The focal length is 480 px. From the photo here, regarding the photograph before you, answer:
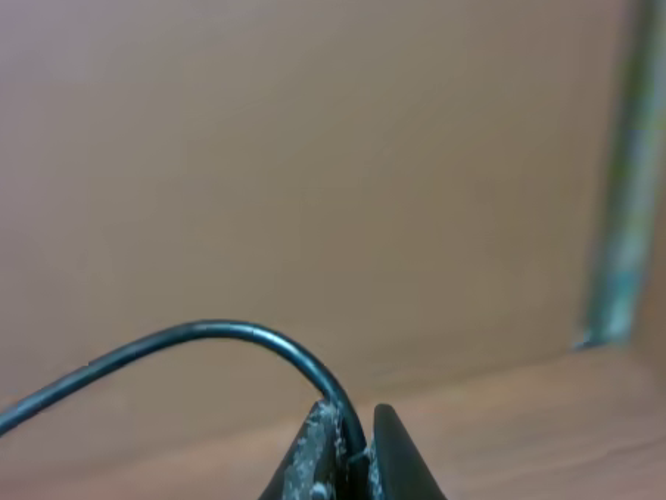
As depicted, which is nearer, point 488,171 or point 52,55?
point 52,55

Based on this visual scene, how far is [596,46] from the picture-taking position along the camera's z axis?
48.1cm

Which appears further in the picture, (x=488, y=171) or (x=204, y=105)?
(x=488, y=171)

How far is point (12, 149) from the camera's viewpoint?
0.491 m

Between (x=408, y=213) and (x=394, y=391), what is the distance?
296mm

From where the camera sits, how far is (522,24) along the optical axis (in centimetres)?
46.5

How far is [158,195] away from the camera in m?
0.527

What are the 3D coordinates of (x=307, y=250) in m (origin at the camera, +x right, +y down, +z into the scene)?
(-0.029, 0.000, 0.578)

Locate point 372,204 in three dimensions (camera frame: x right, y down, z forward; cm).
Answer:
(4.7, -5.3, 55.4)

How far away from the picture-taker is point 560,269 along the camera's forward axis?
63.1cm

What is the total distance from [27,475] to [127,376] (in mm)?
244

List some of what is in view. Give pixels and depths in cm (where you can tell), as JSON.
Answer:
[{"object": "blurred vertical strip", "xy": [643, 164], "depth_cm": 56.1}, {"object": "thin cord", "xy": [195, 332]}]

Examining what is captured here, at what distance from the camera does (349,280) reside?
60.6cm

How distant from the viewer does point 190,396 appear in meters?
0.674

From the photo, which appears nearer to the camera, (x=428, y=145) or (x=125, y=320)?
(x=428, y=145)

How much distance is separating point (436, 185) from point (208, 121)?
0.258 m

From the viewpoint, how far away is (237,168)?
0.519m

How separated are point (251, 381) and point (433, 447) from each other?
26.4 cm
